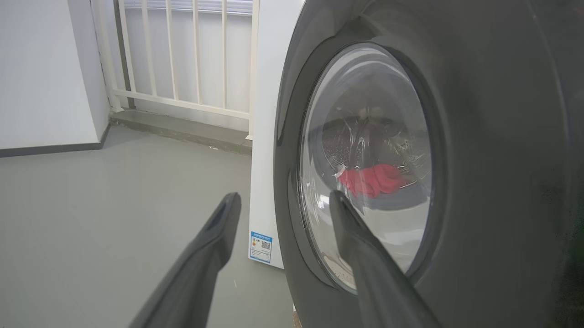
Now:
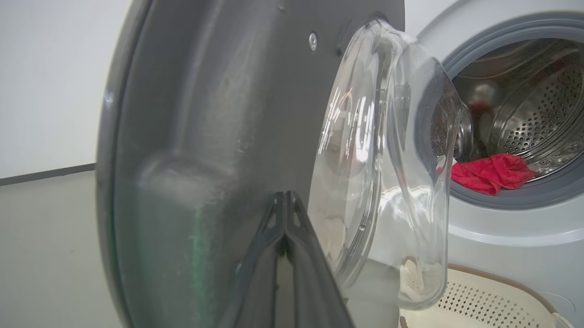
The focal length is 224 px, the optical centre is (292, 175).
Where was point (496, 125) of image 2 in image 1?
[386, 141]
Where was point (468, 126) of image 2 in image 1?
[365, 142]
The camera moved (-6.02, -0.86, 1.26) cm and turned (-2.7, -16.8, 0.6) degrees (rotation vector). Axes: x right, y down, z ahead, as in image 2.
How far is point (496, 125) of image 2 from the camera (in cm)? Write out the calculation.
In image 1: (386, 141)
Lens distortion: too large to triangulate
Depth ≈ 62.0 cm
